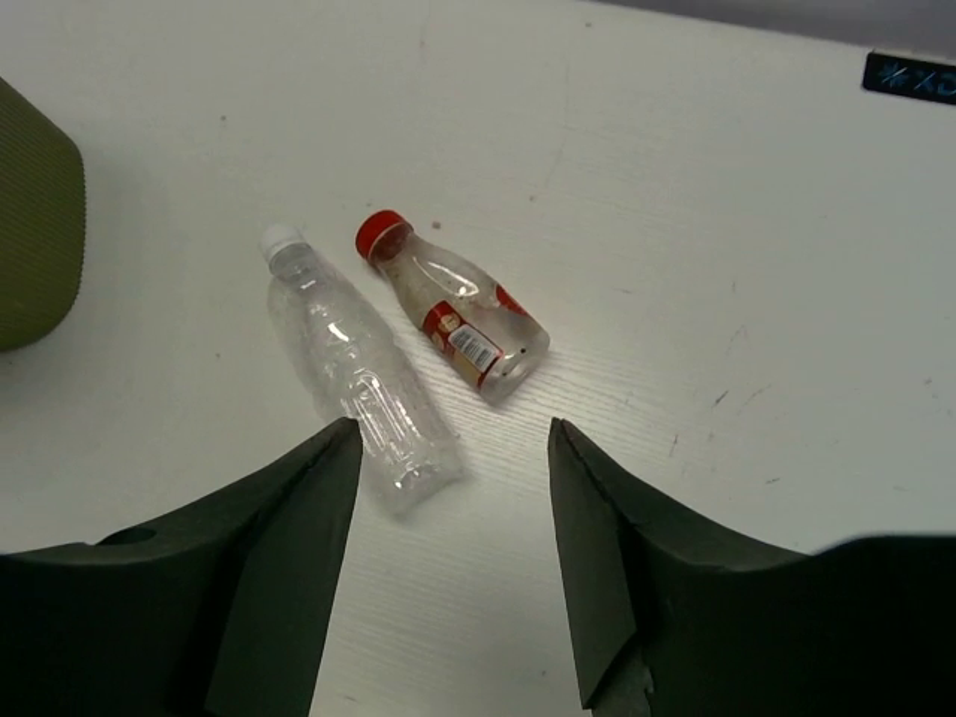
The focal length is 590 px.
To get the red cap at (383, 220) closer to the gripper, should someone slide it left or right in the camera image? Return JSON.

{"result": "right"}

Fill the blank with left or right so the sentence is correct for the camera view: 'The gripper is not to the ___ of the red cap at (383, 220).'
Return JSON.

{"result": "left"}

